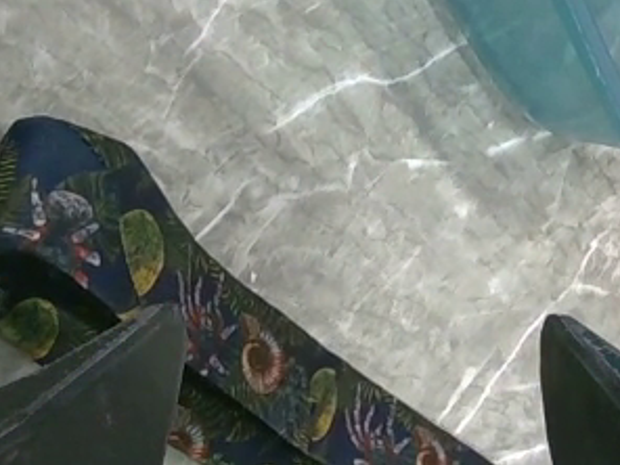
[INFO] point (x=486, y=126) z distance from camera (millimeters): 314
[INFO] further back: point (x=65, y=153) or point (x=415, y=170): point (x=415, y=170)
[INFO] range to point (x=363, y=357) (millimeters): 283
